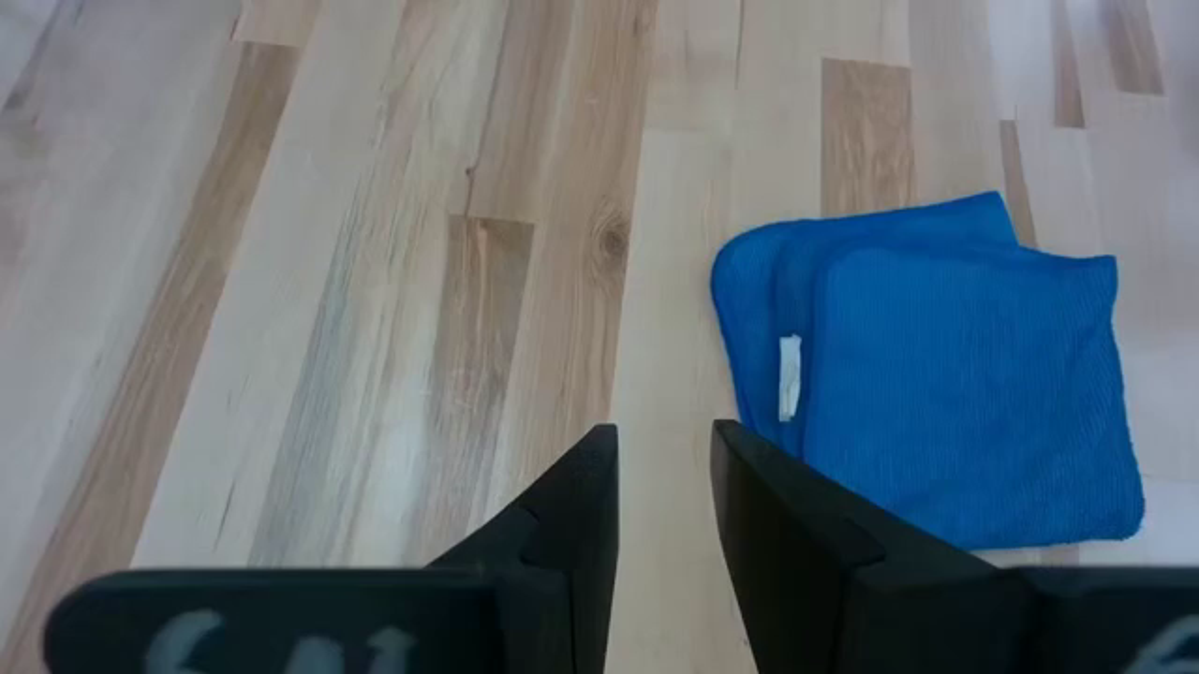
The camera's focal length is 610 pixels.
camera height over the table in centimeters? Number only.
25.1
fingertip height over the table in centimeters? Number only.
14.1
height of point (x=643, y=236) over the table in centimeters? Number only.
0.0
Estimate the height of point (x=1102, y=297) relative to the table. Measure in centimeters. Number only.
1.5
